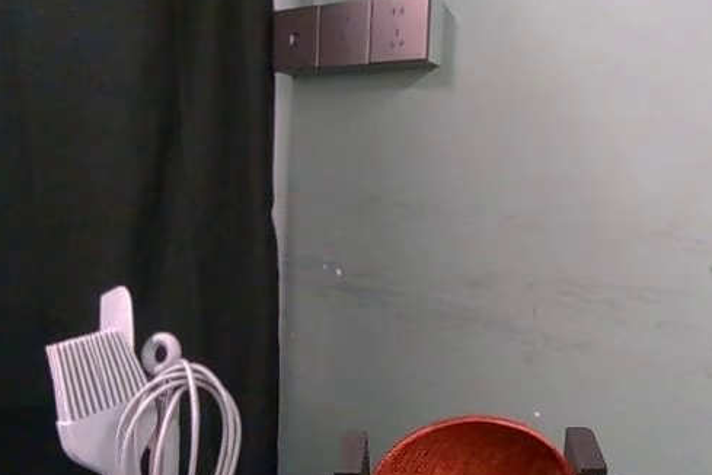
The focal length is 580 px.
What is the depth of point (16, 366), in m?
0.722
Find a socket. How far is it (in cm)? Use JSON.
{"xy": [342, 31], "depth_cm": 77.7}
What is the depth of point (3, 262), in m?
0.696
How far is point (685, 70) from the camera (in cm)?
61.0
